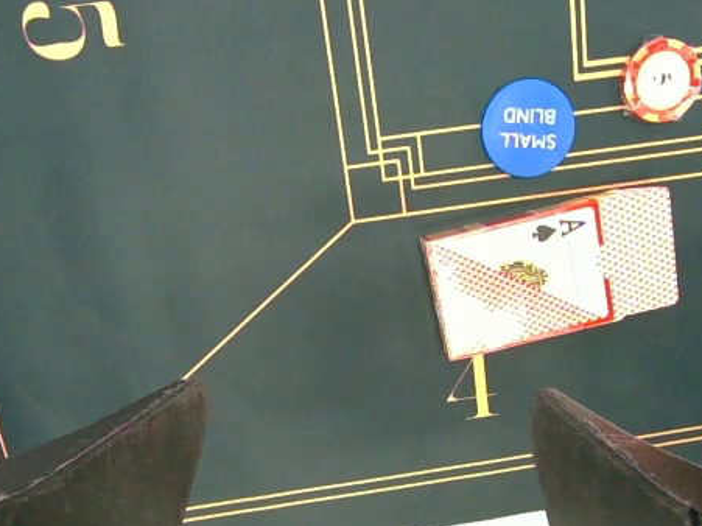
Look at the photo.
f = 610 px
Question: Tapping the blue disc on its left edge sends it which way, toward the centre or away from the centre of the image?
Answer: away from the centre

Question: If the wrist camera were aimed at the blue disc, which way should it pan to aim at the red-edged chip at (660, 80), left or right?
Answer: right

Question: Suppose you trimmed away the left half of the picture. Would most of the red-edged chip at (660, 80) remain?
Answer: yes

